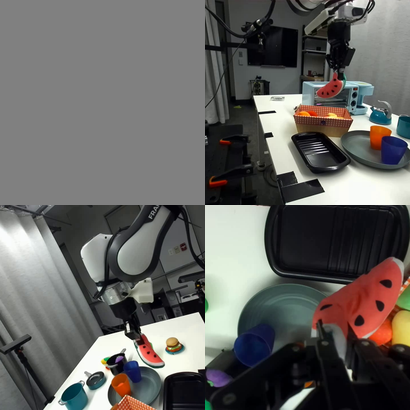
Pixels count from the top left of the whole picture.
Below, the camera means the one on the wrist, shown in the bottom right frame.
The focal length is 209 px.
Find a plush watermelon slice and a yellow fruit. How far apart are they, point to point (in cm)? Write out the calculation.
Plush watermelon slice: pixel (375, 296), depth ≈ 17.4 cm
Yellow fruit: pixel (408, 328), depth ≈ 36.0 cm
Difference across the image ≈ 13.8 cm
Depth difference = 36.0 − 17.4 = 18.6 cm
Total distance = √(difference across the image² + depth difference²) = √(13.8² + 18.6²) = 23.2 cm
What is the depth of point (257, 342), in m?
0.492
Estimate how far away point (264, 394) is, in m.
0.090
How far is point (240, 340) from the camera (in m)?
0.442
